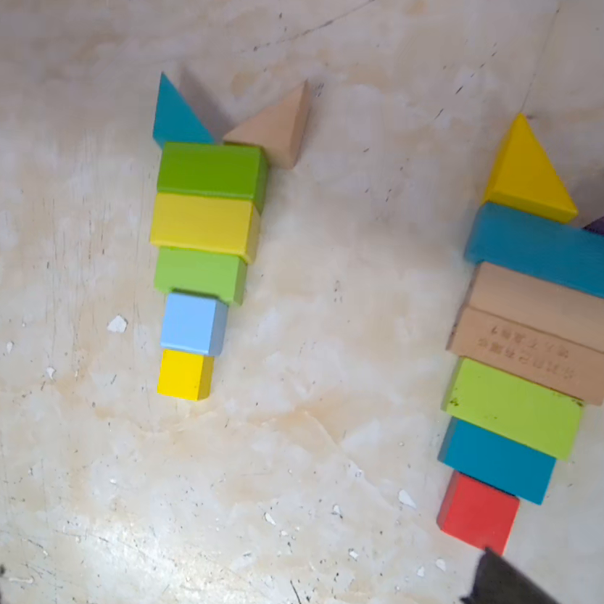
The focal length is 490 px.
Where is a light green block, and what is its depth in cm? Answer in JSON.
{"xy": [532, 415], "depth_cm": 25.1}
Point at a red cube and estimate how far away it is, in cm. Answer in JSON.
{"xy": [479, 508], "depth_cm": 25.1}
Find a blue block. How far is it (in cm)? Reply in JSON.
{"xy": [585, 261], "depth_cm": 25.3}
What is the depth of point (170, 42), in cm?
33.4
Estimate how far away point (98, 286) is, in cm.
32.6
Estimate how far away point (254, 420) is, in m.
0.29
